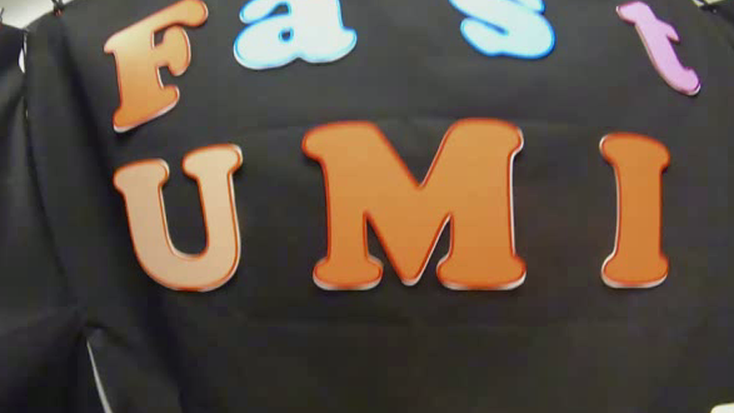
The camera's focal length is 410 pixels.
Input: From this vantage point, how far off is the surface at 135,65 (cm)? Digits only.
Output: 74.1
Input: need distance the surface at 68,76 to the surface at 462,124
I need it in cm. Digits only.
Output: 94.4
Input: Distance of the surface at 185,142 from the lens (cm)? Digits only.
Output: 69.8
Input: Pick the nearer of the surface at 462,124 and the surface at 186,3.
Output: surface at 462,124
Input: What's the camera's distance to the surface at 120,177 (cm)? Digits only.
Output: 74.3
